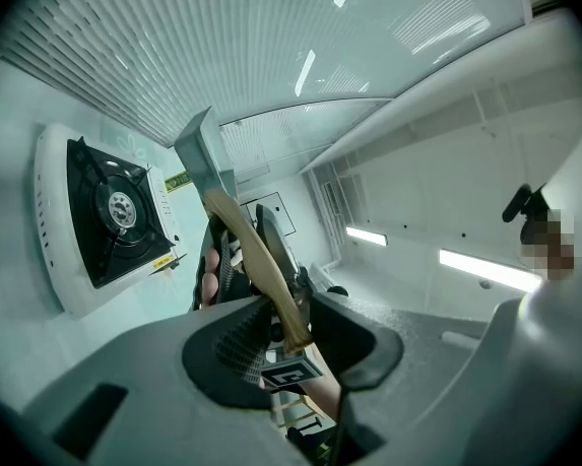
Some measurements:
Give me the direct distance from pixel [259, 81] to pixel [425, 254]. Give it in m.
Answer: 2.922 m
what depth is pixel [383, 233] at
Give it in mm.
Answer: 2820 mm
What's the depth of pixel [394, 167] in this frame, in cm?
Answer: 194.9 cm
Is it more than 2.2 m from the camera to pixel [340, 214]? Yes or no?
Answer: Yes
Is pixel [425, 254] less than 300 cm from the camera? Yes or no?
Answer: Yes
